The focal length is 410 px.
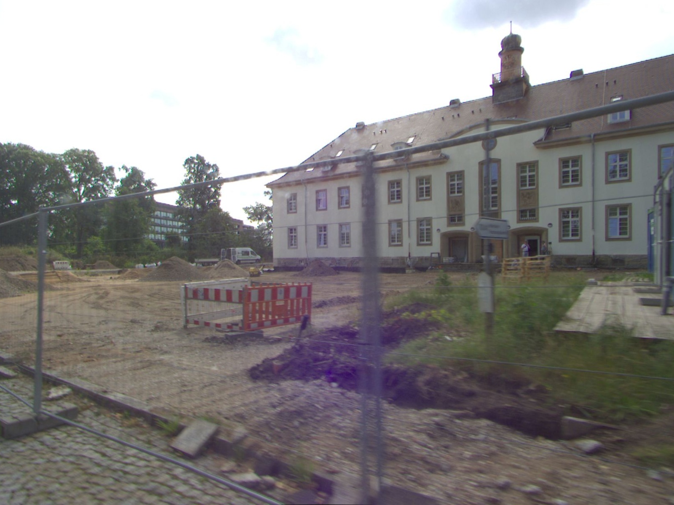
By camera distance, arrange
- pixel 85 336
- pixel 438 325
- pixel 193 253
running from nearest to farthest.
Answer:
pixel 438 325 → pixel 85 336 → pixel 193 253

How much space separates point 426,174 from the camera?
38.6 m

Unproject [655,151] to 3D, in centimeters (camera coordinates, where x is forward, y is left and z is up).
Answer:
(2931, -2178, 663)

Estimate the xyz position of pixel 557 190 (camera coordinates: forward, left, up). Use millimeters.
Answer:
(32623, -16987, 4599)

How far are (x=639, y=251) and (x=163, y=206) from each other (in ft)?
115

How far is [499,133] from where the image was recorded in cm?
169

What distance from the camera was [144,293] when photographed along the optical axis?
21.4 meters

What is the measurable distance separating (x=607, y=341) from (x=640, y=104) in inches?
156

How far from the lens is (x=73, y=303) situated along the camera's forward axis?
17.6 meters

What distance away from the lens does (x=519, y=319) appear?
5.68 meters

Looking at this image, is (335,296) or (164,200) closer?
(164,200)

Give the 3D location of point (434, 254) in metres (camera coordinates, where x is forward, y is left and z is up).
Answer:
(38.22, -8.92, -0.23)

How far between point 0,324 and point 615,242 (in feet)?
116

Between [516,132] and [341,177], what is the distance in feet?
140

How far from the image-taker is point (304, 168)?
2222mm

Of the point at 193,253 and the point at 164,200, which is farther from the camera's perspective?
the point at 193,253

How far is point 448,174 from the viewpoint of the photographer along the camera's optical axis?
3740cm

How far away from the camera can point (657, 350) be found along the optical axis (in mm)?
4582

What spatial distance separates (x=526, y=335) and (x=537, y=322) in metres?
0.50

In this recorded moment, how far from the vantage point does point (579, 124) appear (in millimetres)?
1533

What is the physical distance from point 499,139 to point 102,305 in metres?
17.9

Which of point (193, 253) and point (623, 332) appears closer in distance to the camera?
point (623, 332)

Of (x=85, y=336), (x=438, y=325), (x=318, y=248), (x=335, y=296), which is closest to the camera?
(x=438, y=325)
